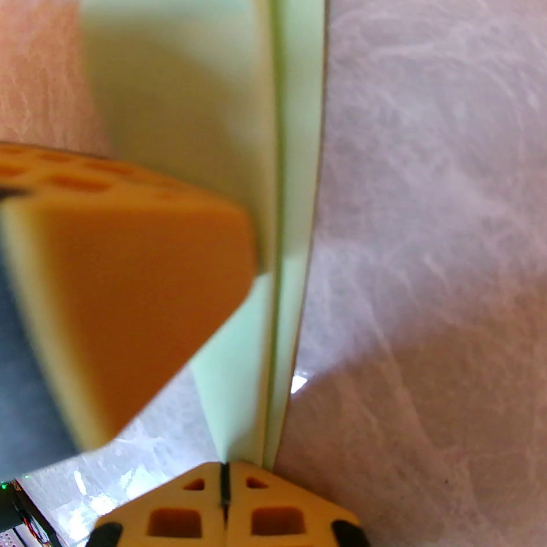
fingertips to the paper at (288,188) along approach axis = 9 millimetres
